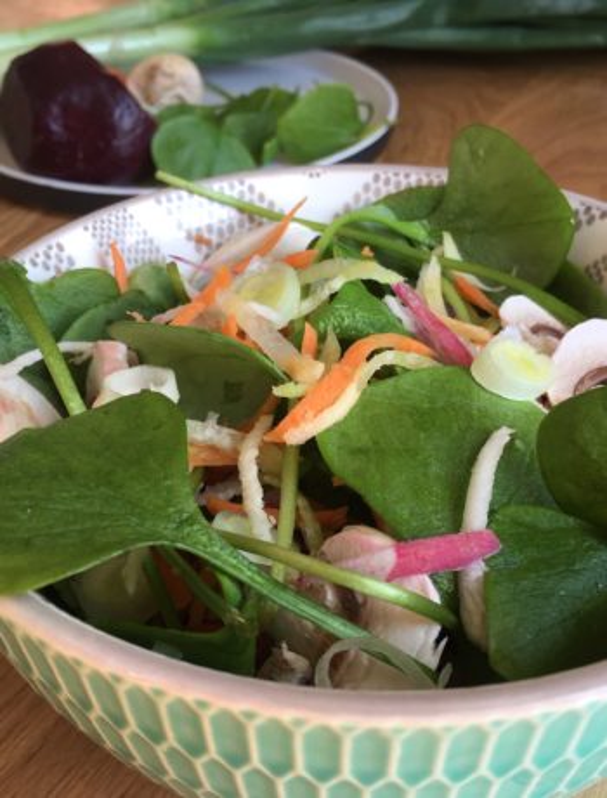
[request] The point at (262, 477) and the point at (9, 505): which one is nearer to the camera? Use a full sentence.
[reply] In the depth comparison of the point at (262, 477) and the point at (9, 505), the closer one is the point at (9, 505).
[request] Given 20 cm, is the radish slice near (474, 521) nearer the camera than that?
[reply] Nope
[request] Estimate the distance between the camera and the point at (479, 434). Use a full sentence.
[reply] In this image, the depth of the point at (479, 434) is roughly 35.9 cm.
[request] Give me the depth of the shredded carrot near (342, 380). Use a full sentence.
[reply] The distance between the lens and the shredded carrot near (342, 380) is 36.1 cm.
